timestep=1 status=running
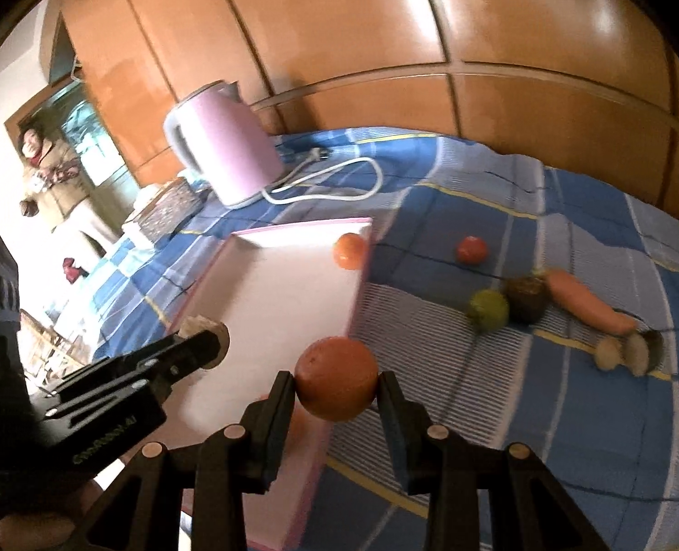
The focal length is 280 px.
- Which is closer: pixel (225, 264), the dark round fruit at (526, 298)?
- the dark round fruit at (526, 298)
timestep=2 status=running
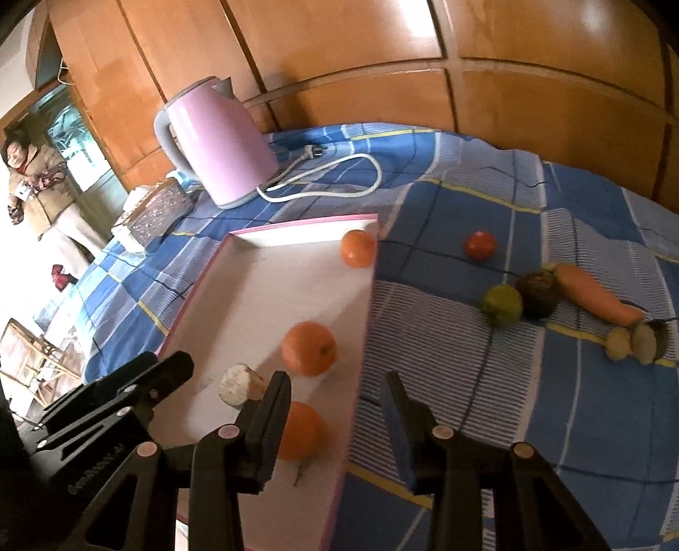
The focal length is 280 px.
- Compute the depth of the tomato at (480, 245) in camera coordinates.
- 23.4 cm
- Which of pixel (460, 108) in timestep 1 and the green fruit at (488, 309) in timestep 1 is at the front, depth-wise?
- the green fruit at (488, 309) in timestep 1
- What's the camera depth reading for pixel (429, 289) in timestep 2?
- 23.3 cm
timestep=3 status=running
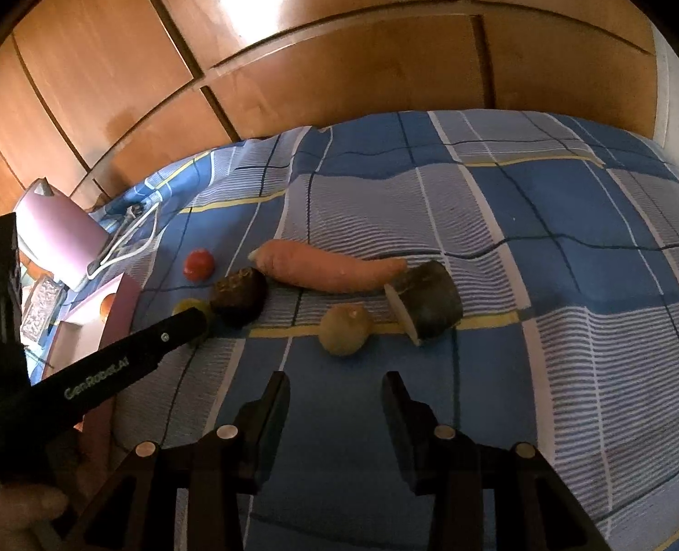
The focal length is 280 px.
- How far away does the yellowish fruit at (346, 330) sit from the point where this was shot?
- 13.4 cm
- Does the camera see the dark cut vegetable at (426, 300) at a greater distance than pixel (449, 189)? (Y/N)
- N
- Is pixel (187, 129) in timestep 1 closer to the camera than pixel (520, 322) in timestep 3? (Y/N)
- N
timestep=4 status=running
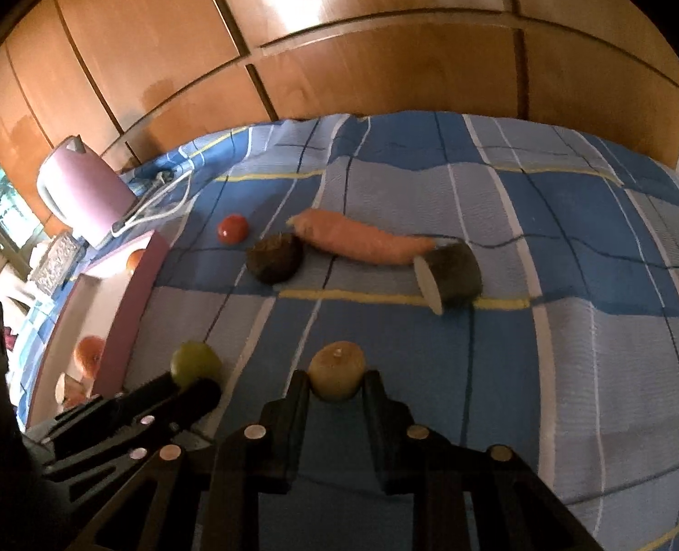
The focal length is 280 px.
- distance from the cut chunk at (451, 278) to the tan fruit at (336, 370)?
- 7.0 cm
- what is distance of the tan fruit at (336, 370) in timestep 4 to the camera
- 11.1 cm
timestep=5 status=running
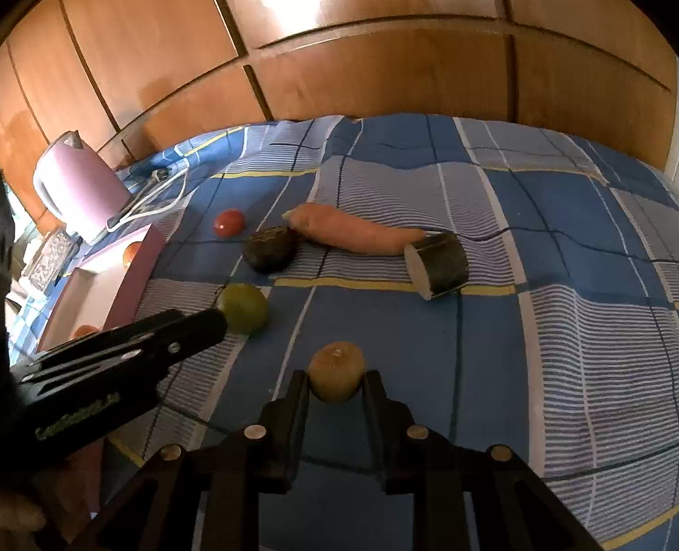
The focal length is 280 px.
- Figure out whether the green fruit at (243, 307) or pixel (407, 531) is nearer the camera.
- pixel (407, 531)
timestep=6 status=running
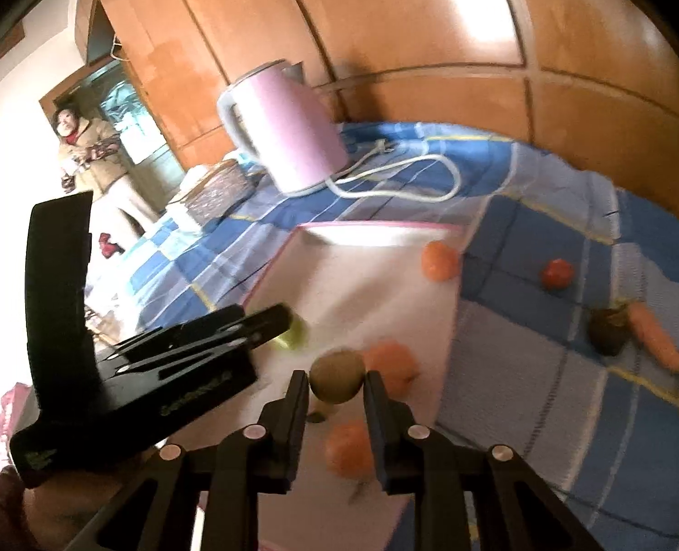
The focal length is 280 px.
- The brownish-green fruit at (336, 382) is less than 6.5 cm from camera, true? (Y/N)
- N
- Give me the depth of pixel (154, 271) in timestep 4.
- 24.8 cm
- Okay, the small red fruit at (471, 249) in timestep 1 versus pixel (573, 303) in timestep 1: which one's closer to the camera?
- pixel (573, 303) in timestep 1
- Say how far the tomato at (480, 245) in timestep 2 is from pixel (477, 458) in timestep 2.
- 21.0 cm
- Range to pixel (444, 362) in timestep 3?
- 12.4 cm
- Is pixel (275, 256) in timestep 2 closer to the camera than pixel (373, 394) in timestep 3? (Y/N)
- N
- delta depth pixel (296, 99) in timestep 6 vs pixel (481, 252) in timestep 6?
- 12.0 cm
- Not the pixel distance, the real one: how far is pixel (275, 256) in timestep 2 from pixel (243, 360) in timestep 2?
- 13.0 cm
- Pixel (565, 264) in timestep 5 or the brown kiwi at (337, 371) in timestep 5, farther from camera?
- pixel (565, 264) in timestep 5
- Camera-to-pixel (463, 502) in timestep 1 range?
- 4.3 cm
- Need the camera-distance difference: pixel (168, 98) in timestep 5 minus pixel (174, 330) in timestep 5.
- 27.6 cm
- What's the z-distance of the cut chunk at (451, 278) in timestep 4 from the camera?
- 12.9 cm
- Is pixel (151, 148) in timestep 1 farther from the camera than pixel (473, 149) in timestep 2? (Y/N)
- Y
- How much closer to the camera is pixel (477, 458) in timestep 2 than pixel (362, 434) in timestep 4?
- 5.3 cm
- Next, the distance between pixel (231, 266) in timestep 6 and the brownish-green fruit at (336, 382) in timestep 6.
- 32.4 cm
